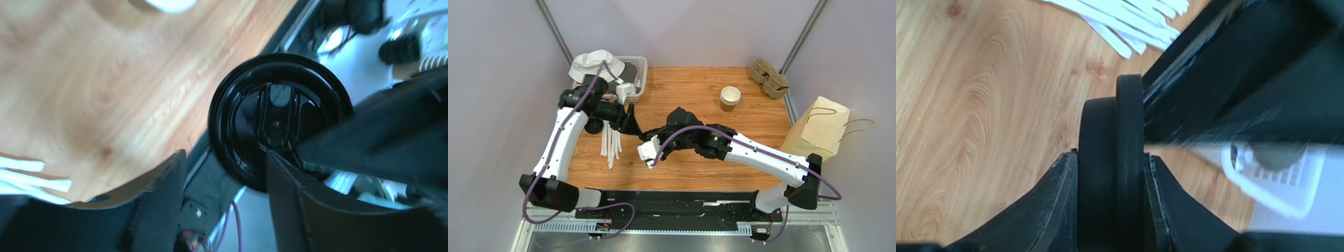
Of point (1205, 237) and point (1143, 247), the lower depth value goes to point (1205, 237).
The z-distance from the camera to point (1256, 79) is 5.8 inches.
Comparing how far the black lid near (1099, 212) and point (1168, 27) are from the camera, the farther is point (1168, 27).
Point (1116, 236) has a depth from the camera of 5.1 inches.
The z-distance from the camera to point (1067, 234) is 4.4 inches.
